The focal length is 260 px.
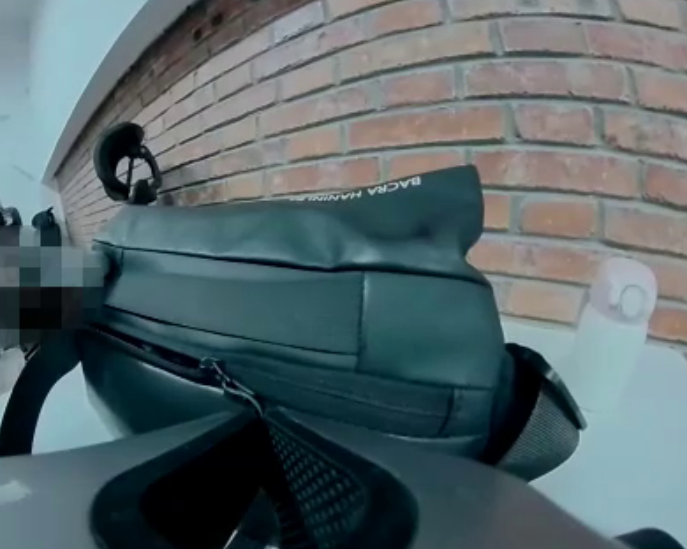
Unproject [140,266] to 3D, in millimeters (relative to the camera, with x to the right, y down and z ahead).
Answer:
(-147, -7, 157)

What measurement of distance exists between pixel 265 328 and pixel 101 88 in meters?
1.11

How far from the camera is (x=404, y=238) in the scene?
11.0 centimetres

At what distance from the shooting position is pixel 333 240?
120mm

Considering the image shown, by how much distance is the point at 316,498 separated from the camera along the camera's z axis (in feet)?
0.24

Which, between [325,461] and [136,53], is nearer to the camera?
[325,461]

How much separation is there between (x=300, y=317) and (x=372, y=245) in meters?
0.04

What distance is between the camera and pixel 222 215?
0.15 m

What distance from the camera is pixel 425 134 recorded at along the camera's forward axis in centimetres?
36.4

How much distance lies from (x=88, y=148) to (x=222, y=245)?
4.943 feet

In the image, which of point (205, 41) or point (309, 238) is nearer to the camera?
point (309, 238)

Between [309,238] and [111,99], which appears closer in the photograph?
[309,238]

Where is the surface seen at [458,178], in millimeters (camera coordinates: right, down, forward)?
(60, -48, 133)

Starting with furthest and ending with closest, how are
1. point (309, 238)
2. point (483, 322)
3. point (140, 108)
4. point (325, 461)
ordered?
point (140, 108)
point (309, 238)
point (483, 322)
point (325, 461)

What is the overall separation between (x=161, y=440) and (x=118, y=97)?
3.874 ft

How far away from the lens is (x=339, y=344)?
0.10 metres

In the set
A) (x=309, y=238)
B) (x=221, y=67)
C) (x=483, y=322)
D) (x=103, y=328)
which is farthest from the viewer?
(x=221, y=67)

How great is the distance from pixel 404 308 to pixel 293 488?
0.258 feet

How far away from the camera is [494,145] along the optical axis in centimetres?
33.2

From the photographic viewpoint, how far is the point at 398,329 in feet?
0.32

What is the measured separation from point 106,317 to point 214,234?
117 millimetres

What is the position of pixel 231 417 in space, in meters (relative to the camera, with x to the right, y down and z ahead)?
(-0.040, 0.056, 0.087)

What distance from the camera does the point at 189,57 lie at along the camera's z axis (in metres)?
0.48
